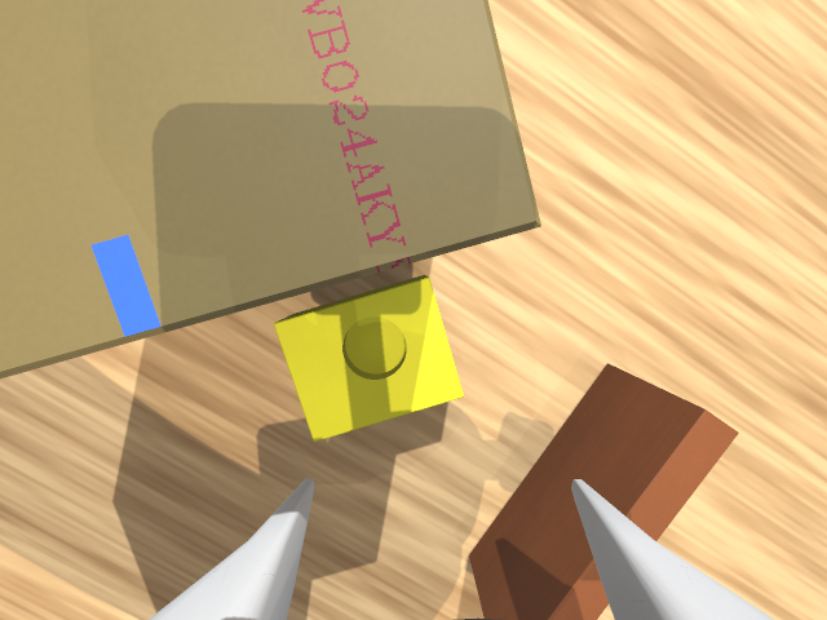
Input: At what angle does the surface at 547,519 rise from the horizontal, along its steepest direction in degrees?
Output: 90
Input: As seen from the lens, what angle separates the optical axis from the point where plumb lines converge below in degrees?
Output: 7
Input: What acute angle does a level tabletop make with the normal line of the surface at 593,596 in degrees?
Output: 90
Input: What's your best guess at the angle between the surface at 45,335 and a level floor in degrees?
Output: 0
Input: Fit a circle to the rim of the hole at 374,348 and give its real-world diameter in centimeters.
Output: 2.5
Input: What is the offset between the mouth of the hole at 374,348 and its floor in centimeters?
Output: 0.9
